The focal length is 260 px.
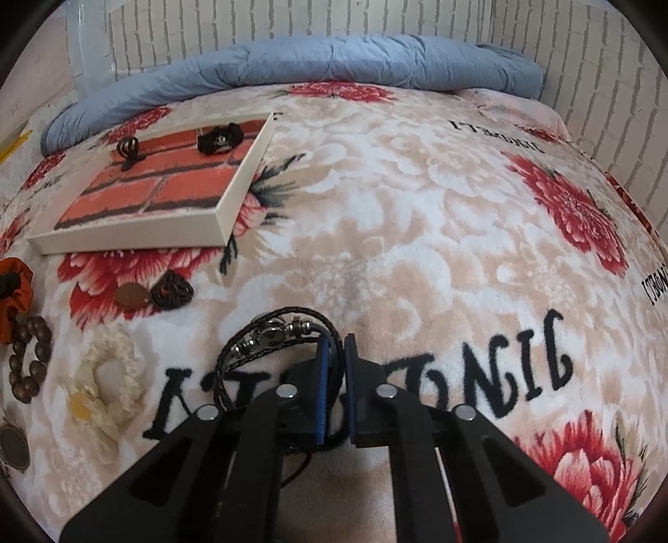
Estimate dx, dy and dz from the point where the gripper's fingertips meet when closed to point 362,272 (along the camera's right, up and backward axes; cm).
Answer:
(1.7, 3.8, -4.1)

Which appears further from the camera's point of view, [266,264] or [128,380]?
[266,264]

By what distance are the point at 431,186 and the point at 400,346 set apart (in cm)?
17.3

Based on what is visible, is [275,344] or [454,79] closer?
[275,344]

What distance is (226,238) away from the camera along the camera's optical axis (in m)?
0.179

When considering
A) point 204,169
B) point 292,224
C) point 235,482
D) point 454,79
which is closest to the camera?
point 235,482

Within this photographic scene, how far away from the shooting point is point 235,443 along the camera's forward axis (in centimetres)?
6.1

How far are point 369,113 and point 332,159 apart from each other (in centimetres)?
17.3

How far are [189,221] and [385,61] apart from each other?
2.357 ft

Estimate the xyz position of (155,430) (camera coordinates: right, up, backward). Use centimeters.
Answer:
(-10.0, -8.7, -9.6)

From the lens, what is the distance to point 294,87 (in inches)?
21.19

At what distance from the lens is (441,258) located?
0.177 m

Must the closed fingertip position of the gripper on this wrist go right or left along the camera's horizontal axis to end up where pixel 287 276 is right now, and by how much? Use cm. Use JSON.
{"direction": "left", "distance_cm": 3.3}

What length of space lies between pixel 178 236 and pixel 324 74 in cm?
66.2

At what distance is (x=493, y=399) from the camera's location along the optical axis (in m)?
0.112

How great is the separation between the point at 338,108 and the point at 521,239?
13.12 inches

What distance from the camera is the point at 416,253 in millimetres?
179

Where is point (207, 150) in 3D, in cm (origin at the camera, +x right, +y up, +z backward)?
(-16.4, 15.9, -27.4)

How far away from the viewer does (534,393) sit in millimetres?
111

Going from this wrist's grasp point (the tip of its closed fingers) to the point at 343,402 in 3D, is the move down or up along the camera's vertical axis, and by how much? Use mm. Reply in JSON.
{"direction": "down", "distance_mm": 29}

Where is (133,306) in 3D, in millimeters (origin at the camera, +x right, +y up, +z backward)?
(-147, -24, -144)

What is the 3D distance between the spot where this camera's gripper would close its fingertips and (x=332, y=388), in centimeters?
2.4

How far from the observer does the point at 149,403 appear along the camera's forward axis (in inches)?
4.20

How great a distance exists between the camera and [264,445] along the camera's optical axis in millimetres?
52

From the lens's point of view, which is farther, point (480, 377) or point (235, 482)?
point (480, 377)

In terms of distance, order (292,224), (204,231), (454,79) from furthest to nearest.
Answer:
(454,79)
(292,224)
(204,231)

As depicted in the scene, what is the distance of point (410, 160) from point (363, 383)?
26.1 centimetres
